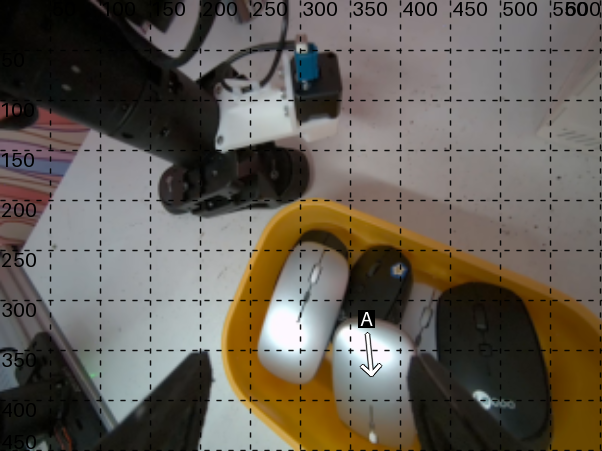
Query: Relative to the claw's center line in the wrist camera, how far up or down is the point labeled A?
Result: Down: 3 inches
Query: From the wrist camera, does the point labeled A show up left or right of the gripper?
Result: Right
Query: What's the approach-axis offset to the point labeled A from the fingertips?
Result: Approximately 2 inches
